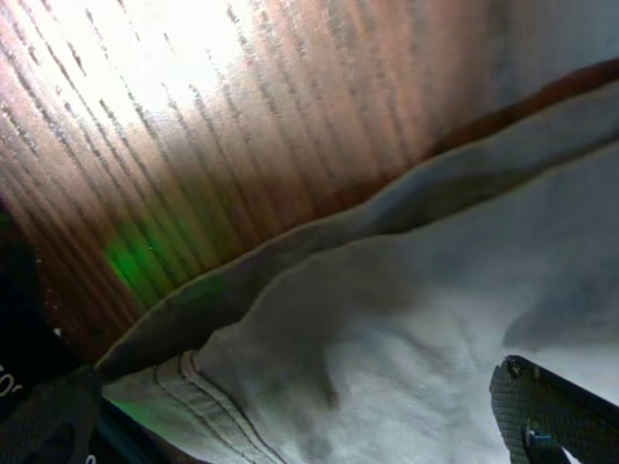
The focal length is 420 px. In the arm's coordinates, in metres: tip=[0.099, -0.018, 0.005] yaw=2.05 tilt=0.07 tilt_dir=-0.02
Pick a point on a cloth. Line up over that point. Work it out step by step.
Cloth: at (316, 356)
Spot straight below the gripper: (293, 344)
Error right in the image ≈ 0.006 m
Error up in the image ≈ -0.005 m
Image right, in the arm's axes = (cos(yaw), sin(yaw)) = (cos(2.05), sin(2.05)) = (-0.461, 0.887)
Image up, in the arm's axes = (-sin(yaw), cos(yaw)) = (-0.887, -0.461)
Move = error right × image right + error up × image up = 0.006 × (-0.461, 0.887) + (-0.005) × (-0.887, -0.461) = (0.002, 0.008) m
New position = tip + move = (0.099, -0.018) + (0.002, 0.008) = (0.101, -0.010) m
Distance to move = √(0.002² + 0.008²) = 0.008 m
Lined up already (within 0.02 m)? 0.008 < 0.02, so yes
